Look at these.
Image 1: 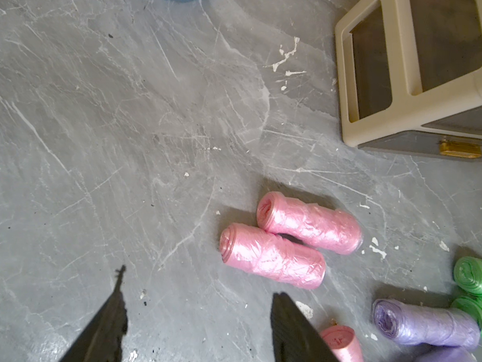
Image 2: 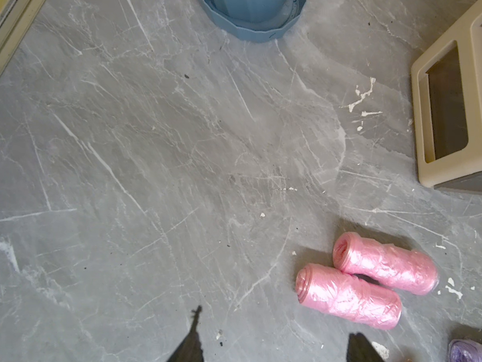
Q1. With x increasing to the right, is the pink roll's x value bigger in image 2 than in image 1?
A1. yes

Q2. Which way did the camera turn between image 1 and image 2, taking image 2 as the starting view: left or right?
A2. right

